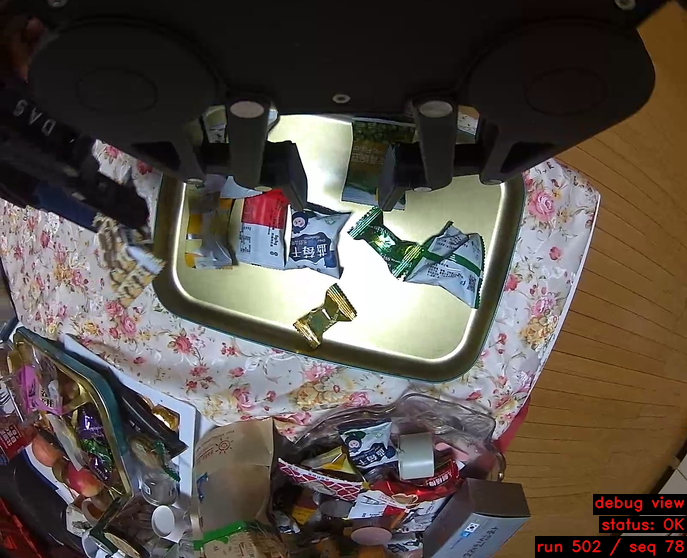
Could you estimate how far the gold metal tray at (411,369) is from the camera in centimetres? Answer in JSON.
{"result_cm": 27.8}
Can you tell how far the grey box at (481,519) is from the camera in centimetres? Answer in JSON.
{"result_cm": 22.8}
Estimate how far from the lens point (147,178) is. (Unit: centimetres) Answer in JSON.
{"result_cm": 27.8}
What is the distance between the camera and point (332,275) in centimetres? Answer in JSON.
{"result_cm": 26.3}
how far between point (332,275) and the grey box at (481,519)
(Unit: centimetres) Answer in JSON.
{"result_cm": 28.4}
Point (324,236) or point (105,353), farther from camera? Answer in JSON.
{"result": "point (105,353)"}
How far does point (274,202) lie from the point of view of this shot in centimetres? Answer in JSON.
{"result_cm": 26.0}
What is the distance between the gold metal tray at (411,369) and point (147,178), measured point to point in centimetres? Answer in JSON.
{"result_cm": 32.4}
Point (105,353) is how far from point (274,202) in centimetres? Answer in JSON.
{"result_cm": 28.3}
